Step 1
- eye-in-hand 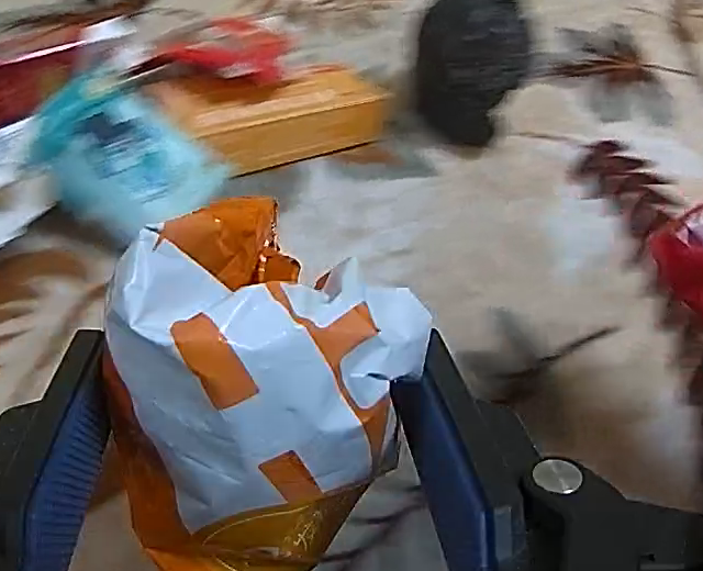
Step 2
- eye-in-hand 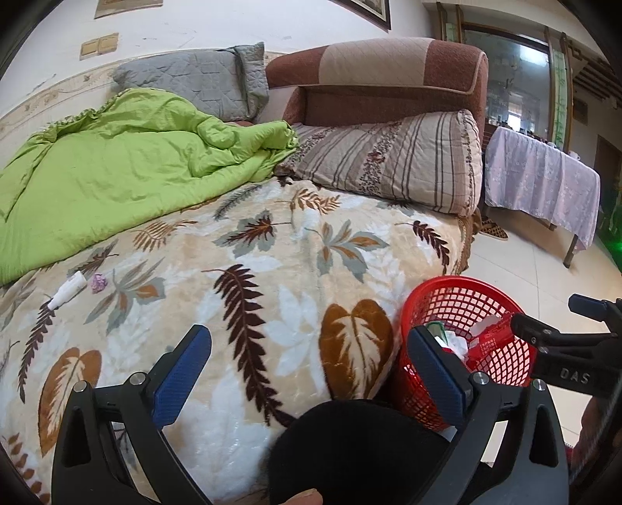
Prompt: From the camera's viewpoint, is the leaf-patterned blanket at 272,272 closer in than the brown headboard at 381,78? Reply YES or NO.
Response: YES

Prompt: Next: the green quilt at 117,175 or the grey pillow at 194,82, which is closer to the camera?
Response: The green quilt

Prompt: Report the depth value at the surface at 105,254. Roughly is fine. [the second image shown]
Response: Approx. 37 cm

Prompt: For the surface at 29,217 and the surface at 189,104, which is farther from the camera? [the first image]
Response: The surface at 189,104

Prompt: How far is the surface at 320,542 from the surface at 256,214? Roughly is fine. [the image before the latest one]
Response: Approx. 6 cm

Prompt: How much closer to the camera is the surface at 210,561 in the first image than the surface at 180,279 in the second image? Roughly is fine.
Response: 20 cm

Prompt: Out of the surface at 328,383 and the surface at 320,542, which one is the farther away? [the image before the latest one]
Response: The surface at 320,542

